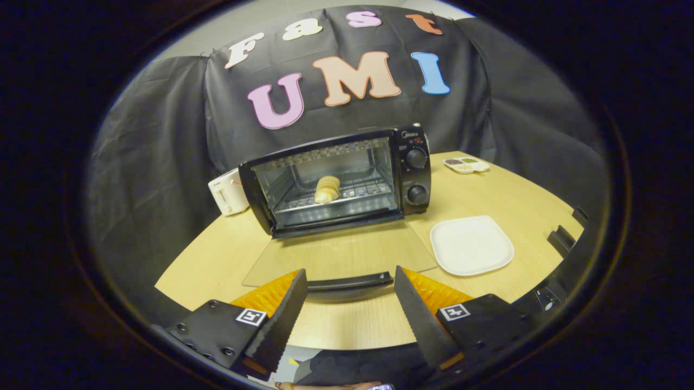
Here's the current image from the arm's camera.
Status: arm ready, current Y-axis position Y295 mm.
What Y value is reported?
The reported value is Y295 mm.
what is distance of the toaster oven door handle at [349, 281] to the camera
Measured from the camera, the toaster oven door handle at [349, 281] is 19.8 cm away.
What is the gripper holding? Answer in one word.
Nothing
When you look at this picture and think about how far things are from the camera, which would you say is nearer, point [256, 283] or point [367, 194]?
In the comparison between point [256, 283] and point [367, 194], the closer to the camera is point [256, 283].
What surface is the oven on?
The oven is on a light wooden table.
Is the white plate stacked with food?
No, the white plate is empty.
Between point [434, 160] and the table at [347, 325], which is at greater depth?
Comparing how far point [434, 160] and the table at [347, 325] are from the camera, the farther is point [434, 160].
